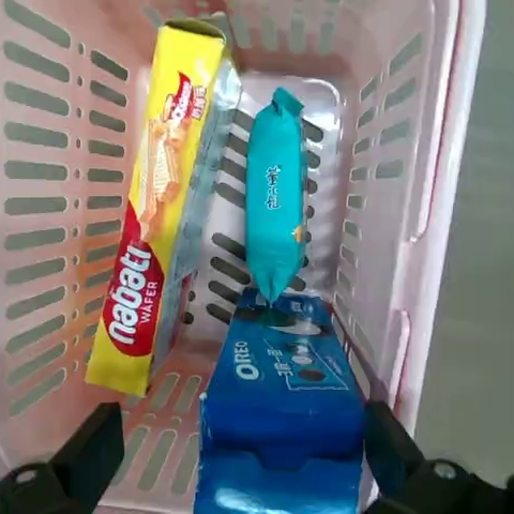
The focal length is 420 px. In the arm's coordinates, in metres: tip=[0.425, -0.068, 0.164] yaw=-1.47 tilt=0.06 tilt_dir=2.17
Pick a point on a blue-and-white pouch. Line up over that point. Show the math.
Blue-and-white pouch: pixel (285, 401)
Going straight down, the gripper lands at: (247, 404)
Error right in the picture ≈ 0.014 m
Error up in the picture ≈ 0.006 m
Picture right, in the arm's axes = (cos(yaw), sin(yaw)) = (cos(-1.47), sin(-1.47)) = (0.101, -0.995)
Picture up, in the arm's axes = (-sin(yaw), cos(yaw)) = (0.995, 0.101)
Move = error right × picture right + error up × picture up = 0.014 × (0.101, -0.995) + 0.006 × (0.995, 0.101) = (0.007, -0.013) m
New position = tip + move = (0.425, -0.068) + (0.007, -0.013) = (0.432, -0.081) m
Distance to move = √(0.007² + (-0.013)²) = 0.015 m
Lined up already (within 0.02 m)? 0.015 < 0.02, so yes
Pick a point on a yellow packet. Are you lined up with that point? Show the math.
Yellow packet: pixel (163, 251)
Going straight down, the gripper lands at: (247, 404)
Error right in the picture ≈ -0.051 m
Error up in the picture ≈ 0.049 m
Picture right, in the arm's axes = (cos(yaw), sin(yaw)) = (cos(-1.47), sin(-1.47)) = (0.101, -0.995)
Picture up, in the arm's axes = (-sin(yaw), cos(yaw)) = (0.995, 0.101)
Move = error right × picture right + error up × picture up = -0.051 × (0.101, -0.995) + 0.049 × (0.995, 0.101) = (0.044, 0.056) m
New position = tip + move = (0.425, -0.068) + (0.044, 0.056) = (0.469, -0.012) m
Distance to move = √(0.044² + 0.056²) = 0.071 m
Lined up (within 0.02 m)? 0.071 ≥ 0.02, so no
